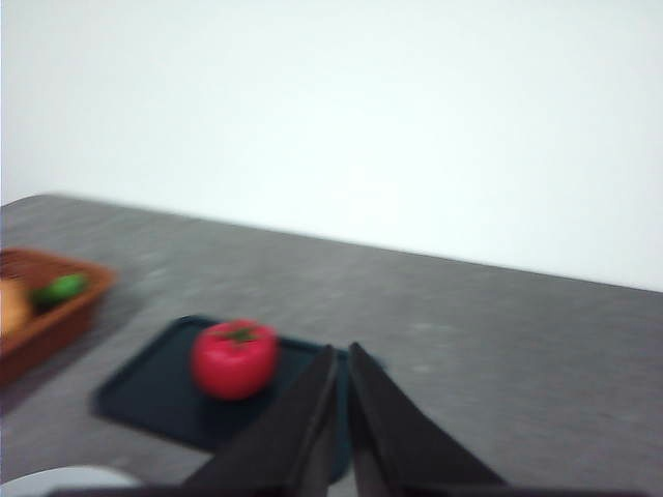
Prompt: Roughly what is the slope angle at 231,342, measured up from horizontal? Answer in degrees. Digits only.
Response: 14

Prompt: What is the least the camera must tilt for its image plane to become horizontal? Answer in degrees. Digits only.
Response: 62

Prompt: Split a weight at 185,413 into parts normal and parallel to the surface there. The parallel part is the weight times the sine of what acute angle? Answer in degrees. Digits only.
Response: 2

